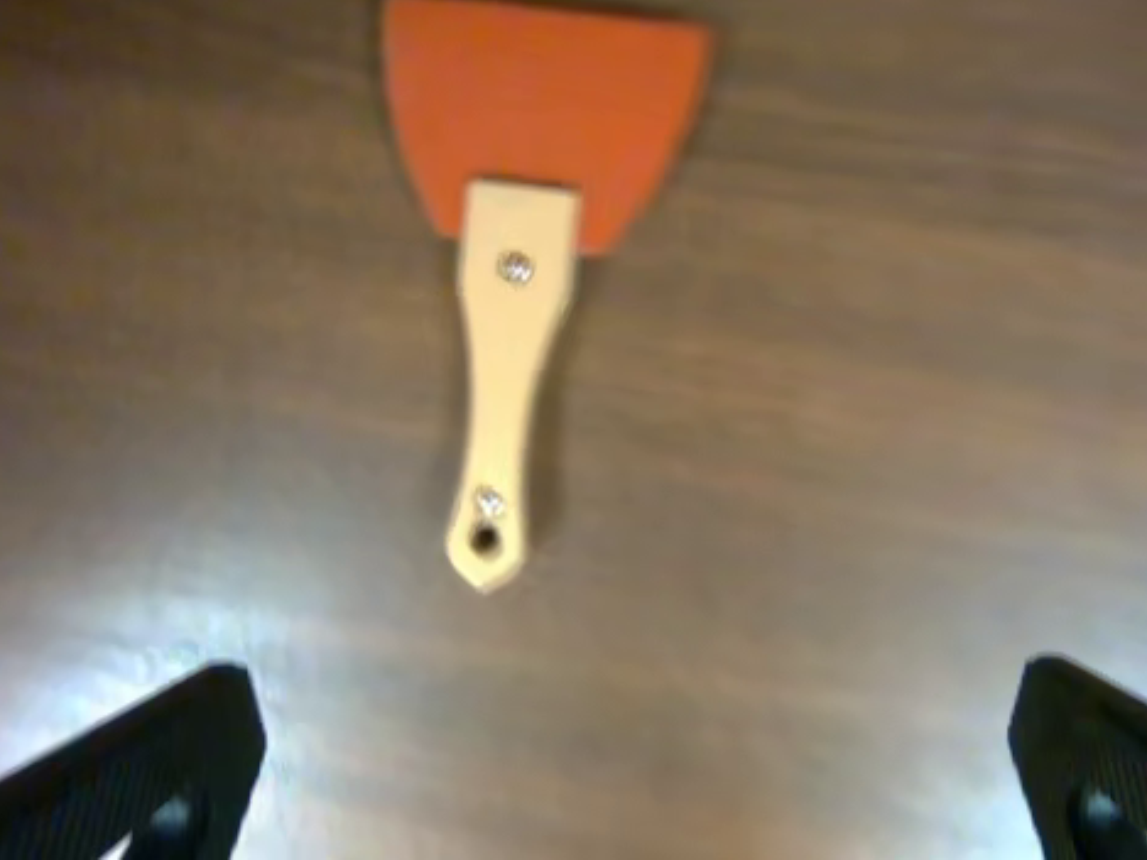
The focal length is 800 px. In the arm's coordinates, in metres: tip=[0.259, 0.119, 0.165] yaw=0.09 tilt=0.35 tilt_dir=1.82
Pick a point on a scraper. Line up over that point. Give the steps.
Scraper: at (513, 322)
Where the gripper would land: (668, 464)
Gap right in the image: about -0.048 m
Gap up in the image: about 0.047 m
Image right, in the arm's axes = (cos(yaw), sin(yaw)) = (cos(0.09), sin(0.09)) = (0.996, 0.090)
Image up, in the arm's axes = (-sin(yaw), cos(yaw)) = (-0.090, 0.996)
Move = gap right * image right + gap up * image up = -0.048 * (0.996, 0.090) + 0.047 * (-0.090, 0.996) = (-0.052, 0.042) m
Goal = tip + move = (0.259, 0.119) + (-0.052, 0.042) = (0.207, 0.161) m
Distance to move = sqrt((-0.052)^2 + 0.042^2) = 0.067 m
Already lined up (within 0.02 m)? 0.067 >= 0.02, so no
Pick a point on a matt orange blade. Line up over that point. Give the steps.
Matt orange blade: at (547, 89)
Where the gripper would land: (668, 464)
Gap right in the image: about -0.038 m
Gap up in the image: about 0.117 m
Image right, in the arm's axes = (cos(yaw), sin(yaw)) = (cos(0.09), sin(0.09)) = (0.996, 0.090)
Image up, in the arm's axes = (-sin(yaw), cos(yaw)) = (-0.090, 0.996)
Move = gap right * image right + gap up * image up = -0.038 * (0.996, 0.090) + 0.117 * (-0.090, 0.996) = (-0.048, 0.113) m
Goal = tip + move = (0.259, 0.119) + (-0.048, 0.113) = (0.211, 0.232) m
Distance to move = sqrt((-0.048)^2 + 0.113^2) = 0.123 m
Already lined up (within 0.02 m)? 0.123 >= 0.02, so no
